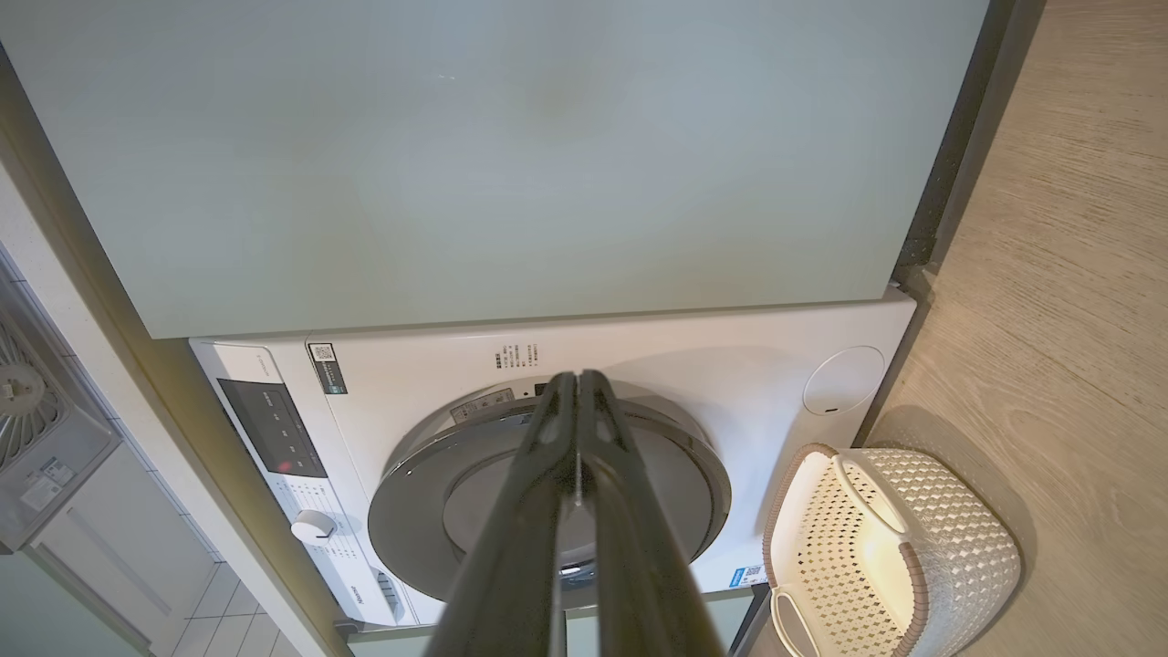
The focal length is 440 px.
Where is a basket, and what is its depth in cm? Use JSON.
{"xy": [898, 512], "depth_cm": 42.1}
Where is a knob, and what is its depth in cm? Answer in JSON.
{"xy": [314, 527], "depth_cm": 58.4}
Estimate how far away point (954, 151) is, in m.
0.427
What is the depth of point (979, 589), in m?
0.395
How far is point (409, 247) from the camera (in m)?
0.402
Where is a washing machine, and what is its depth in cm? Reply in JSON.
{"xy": [379, 413], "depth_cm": 49.5}
